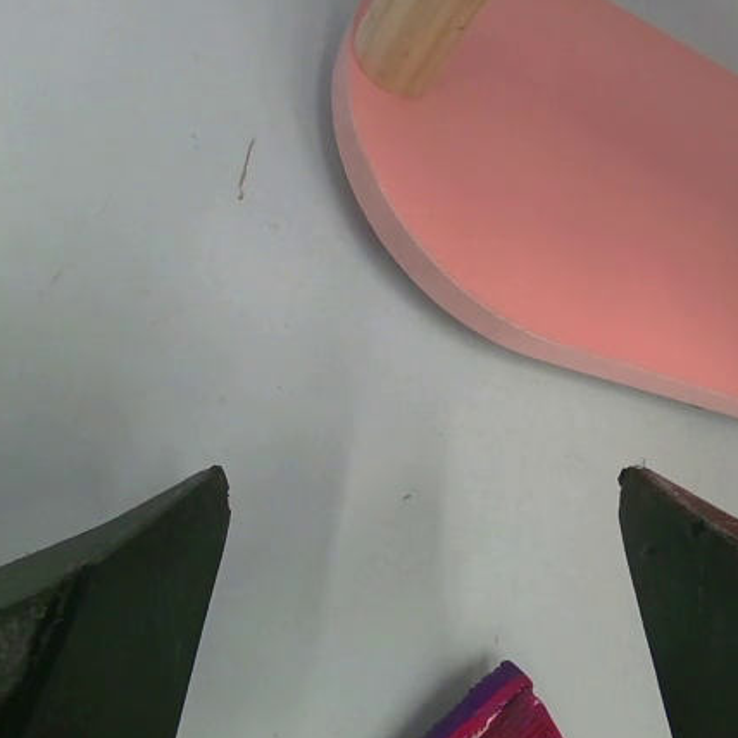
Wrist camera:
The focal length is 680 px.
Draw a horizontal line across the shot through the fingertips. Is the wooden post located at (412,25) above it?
Yes.
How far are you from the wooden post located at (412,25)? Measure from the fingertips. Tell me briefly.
Something like 14.6 cm.
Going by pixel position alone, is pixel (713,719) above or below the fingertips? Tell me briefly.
In the photo, pixel (713,719) is below the fingertips.
